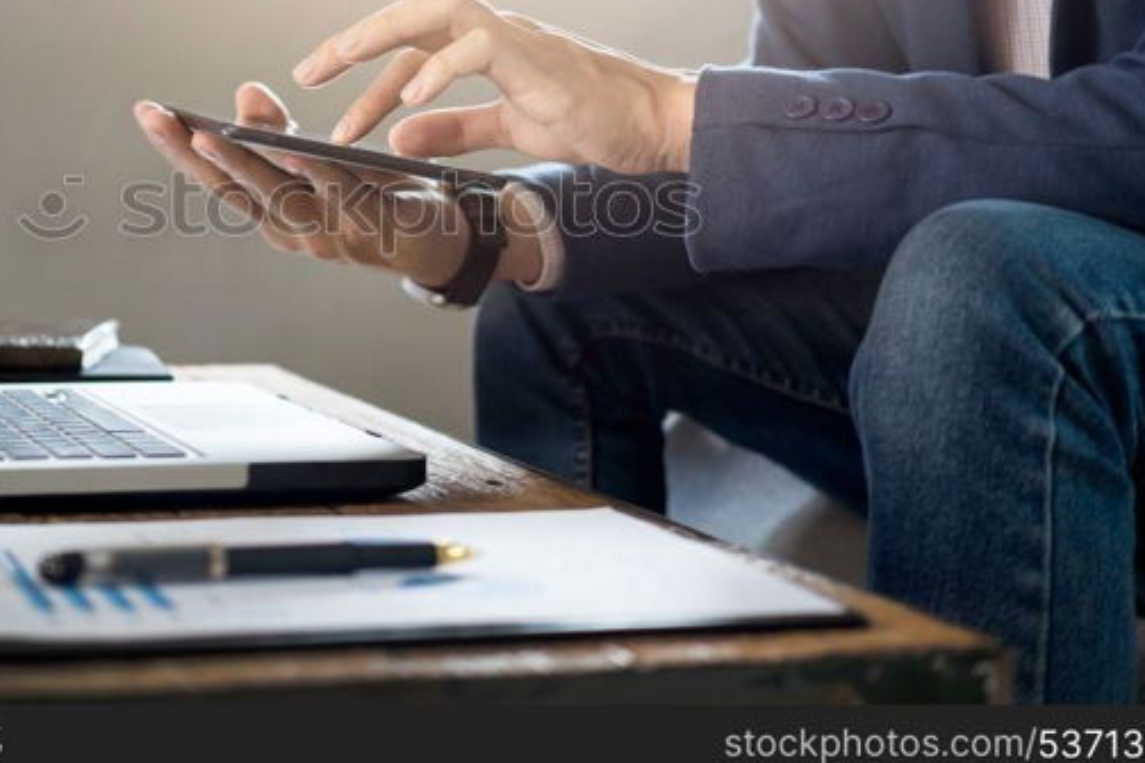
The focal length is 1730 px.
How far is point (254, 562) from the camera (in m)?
0.588
